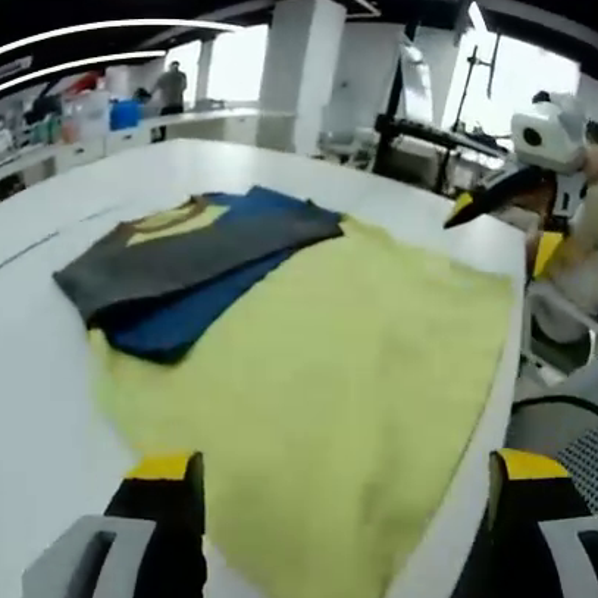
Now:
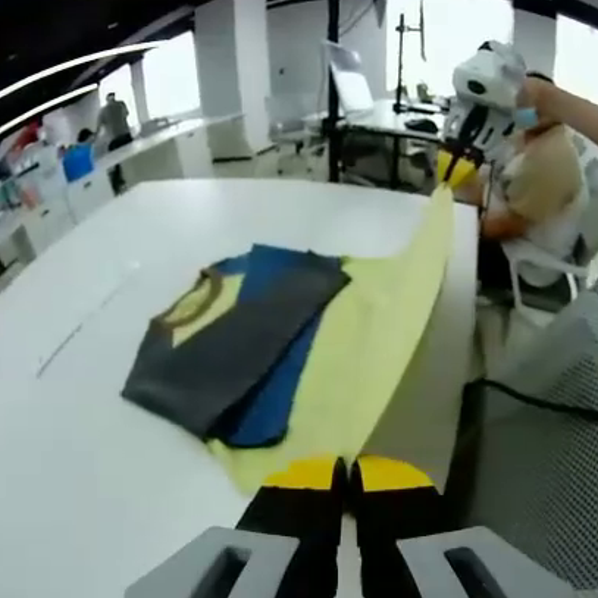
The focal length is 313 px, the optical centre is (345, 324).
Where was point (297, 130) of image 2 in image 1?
[345, 143]
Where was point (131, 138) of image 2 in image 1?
[183, 110]
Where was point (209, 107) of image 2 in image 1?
[266, 100]
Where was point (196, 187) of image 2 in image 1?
[227, 148]
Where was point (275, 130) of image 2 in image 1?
[324, 138]
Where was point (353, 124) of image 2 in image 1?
[410, 121]
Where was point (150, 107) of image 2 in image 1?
[209, 89]
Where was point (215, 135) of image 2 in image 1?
[265, 131]
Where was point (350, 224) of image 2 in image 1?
[383, 206]
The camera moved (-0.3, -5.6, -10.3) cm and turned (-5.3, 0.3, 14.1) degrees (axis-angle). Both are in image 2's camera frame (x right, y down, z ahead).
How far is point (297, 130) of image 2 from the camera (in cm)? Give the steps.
Same point in image 1: (345, 143)
Lens distortion: too large to triangulate
Estimated depth ≈ 292.2 cm
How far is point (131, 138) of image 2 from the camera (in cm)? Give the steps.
Same point in image 1: (183, 110)
Lens distortion: too large to triangulate
Estimated depth ≈ 299.2 cm
